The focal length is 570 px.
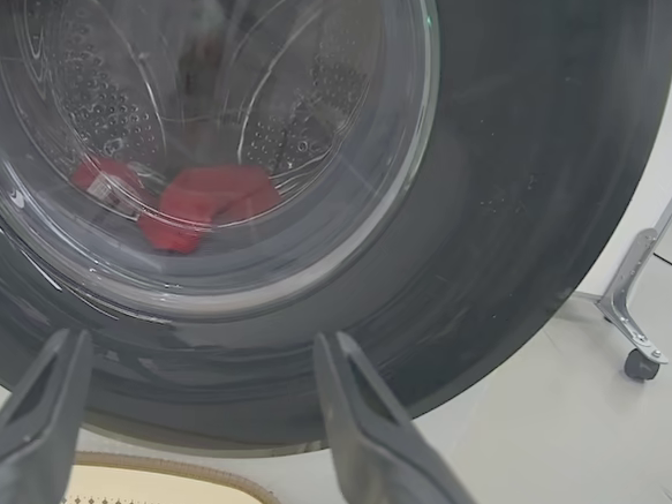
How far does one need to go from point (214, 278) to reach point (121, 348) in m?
0.088

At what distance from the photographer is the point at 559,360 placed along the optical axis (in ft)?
3.772

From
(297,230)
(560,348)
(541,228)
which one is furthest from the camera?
(560,348)

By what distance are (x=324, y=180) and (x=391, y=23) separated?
116 millimetres

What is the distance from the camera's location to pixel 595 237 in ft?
1.016

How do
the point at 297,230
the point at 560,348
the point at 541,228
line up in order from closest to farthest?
the point at 541,228 < the point at 297,230 < the point at 560,348

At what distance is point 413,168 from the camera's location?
382 mm

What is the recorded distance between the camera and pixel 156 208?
45.3 cm

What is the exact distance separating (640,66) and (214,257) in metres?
0.283

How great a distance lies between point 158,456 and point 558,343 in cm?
92.2

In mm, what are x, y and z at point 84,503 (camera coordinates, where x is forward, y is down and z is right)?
(458, 227, -221)

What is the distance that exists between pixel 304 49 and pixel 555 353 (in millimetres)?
937

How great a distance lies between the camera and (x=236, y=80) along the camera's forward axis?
41.5cm

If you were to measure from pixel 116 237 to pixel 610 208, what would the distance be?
12.69 inches

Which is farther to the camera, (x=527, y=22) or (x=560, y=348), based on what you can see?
(x=560, y=348)

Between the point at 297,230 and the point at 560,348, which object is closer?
the point at 297,230

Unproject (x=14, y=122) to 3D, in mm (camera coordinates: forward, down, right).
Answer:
(391, -99, -238)

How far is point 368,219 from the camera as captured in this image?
15.82 inches

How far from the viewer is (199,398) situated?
374 millimetres

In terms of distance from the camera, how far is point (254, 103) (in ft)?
1.394

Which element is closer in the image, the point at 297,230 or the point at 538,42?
the point at 538,42

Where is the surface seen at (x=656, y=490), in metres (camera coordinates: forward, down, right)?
(0.887, 0.348, 0.459)

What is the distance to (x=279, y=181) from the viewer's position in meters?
0.449
